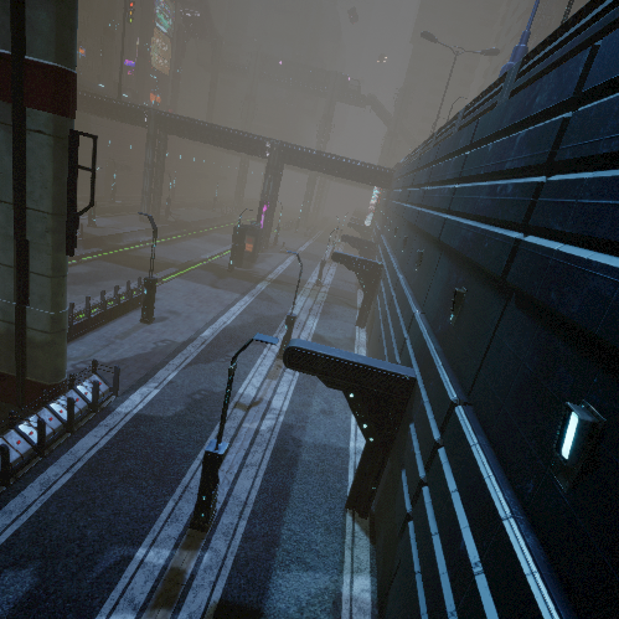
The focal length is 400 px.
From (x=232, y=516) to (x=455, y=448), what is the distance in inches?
282

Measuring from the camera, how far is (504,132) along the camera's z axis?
8.89m

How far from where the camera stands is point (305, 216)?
7904 centimetres

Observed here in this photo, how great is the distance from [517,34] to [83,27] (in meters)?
67.2

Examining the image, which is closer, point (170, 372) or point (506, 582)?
point (506, 582)

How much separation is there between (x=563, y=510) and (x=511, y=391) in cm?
198

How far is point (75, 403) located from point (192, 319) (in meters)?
10.5

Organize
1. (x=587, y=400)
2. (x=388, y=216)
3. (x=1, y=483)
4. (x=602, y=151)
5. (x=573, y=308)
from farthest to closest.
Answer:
(x=388, y=216), (x=1, y=483), (x=602, y=151), (x=573, y=308), (x=587, y=400)

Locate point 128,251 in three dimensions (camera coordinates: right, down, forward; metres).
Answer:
(-16.94, -5.41, 38.02)

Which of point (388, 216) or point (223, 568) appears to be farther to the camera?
point (388, 216)

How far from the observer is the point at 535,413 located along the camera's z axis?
4996 mm

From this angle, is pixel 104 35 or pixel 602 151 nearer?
pixel 602 151

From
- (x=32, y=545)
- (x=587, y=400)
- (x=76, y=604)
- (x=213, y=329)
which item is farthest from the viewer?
(x=213, y=329)

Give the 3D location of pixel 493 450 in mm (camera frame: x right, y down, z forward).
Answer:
(2842, 2190, 5977)

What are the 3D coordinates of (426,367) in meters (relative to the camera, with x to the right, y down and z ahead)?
(2.96, 1.48, 9.89)

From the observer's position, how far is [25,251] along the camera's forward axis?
463 inches

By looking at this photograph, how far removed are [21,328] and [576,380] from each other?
14.1m

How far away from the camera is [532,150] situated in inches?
270

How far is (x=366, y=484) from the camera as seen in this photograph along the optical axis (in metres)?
11.8

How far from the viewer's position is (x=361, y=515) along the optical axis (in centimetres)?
1186

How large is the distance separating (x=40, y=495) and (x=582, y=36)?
51.4 feet

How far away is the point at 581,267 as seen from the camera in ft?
14.8

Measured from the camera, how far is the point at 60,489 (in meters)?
10.6
